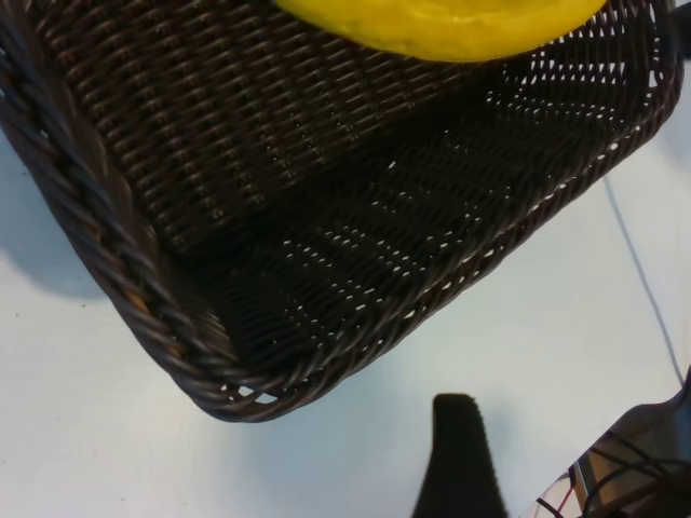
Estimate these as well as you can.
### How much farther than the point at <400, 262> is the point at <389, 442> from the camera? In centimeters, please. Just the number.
10.7

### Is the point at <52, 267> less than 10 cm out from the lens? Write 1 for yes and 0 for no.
0

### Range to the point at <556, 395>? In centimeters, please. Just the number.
41.3

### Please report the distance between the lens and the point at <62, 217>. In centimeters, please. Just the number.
16.5

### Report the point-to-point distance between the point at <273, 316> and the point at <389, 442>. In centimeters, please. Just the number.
16.3

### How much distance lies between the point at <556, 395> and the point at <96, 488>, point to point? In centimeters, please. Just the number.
31.0

